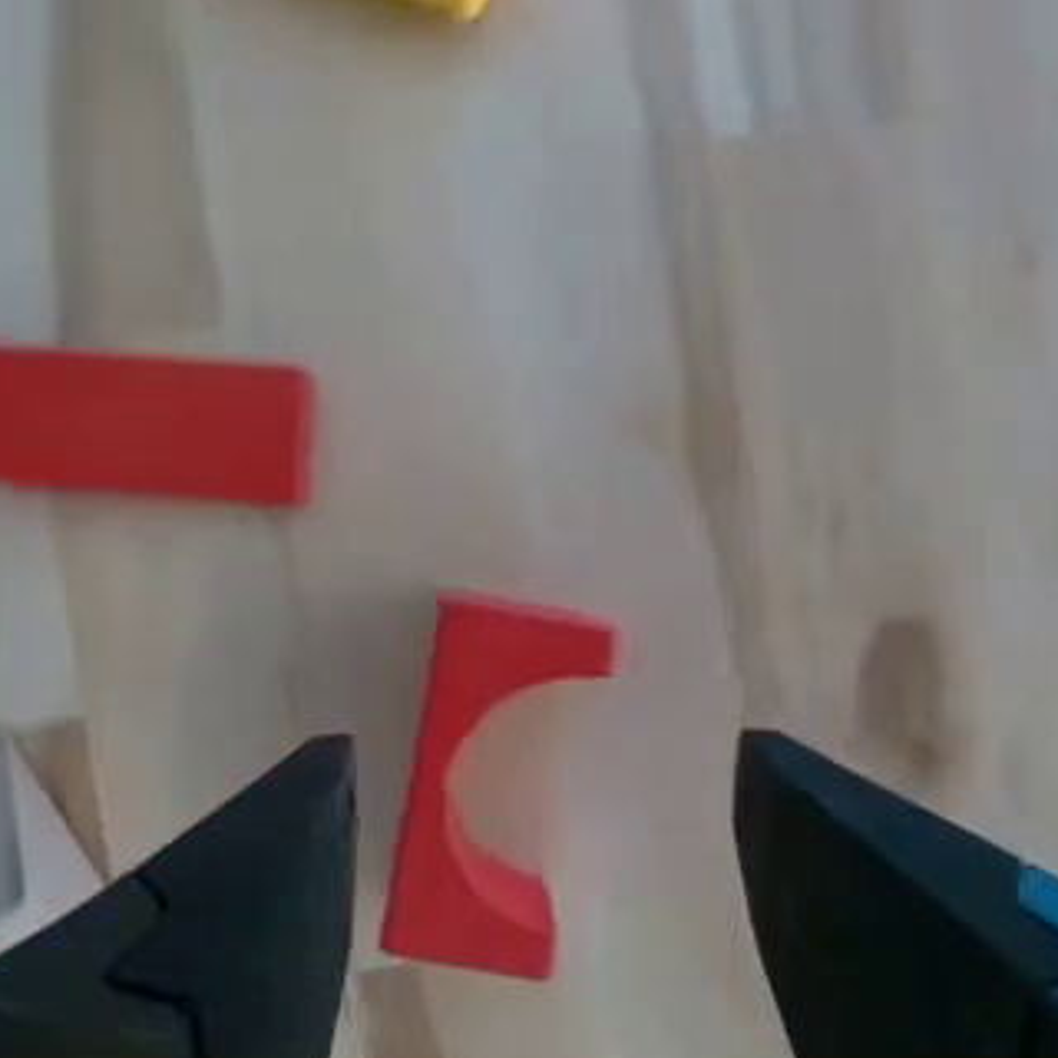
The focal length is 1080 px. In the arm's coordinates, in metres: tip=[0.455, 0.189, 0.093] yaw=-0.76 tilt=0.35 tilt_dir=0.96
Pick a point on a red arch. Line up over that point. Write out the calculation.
Red arch: at (434, 798)
Spot straight below the gripper: (542, 698)
Gap right in the image ~ -0.019 m
Gap up in the image ~ -0.016 m
Image right, in the arm's axes = (cos(yaw), sin(yaw)) = (cos(-0.76), sin(-0.76)) = (0.725, -0.689)
Image up, in the arm's axes = (-sin(yaw), cos(yaw)) = (0.689, 0.725)
Move = gap right * image right + gap up * image up = -0.019 * (0.725, -0.689) + (-0.016) * (0.689, 0.725) = (-0.025, 0.001) m
Goal = tip + move = (0.455, 0.189) + (-0.025, 0.001) = (0.430, 0.190) m
Distance to move = sqrt((-0.025)**2 + 0.001**2) = 0.025 m
Lined up to begin with (within 0.02 m)? 0.025 >= 0.02, so no
